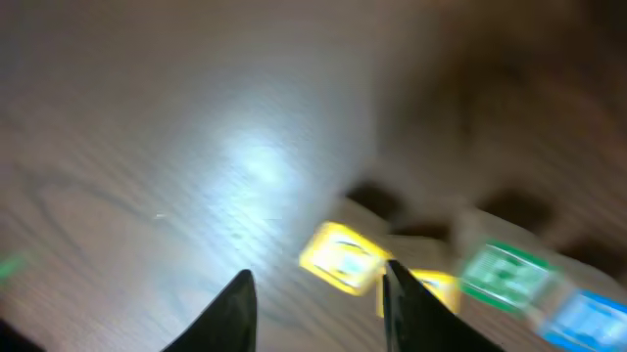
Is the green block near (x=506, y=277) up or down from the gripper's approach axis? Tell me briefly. You'd move down.
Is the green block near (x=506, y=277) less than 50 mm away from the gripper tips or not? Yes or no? No
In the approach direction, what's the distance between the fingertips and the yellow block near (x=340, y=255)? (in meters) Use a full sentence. Projected onto the approach axis, the distance from the fingertips to the yellow block near (x=340, y=255) comes to 0.045 m.
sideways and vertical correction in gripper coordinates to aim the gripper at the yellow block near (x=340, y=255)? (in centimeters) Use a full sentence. Move the gripper 1.4 cm to the right and 2.3 cm down.
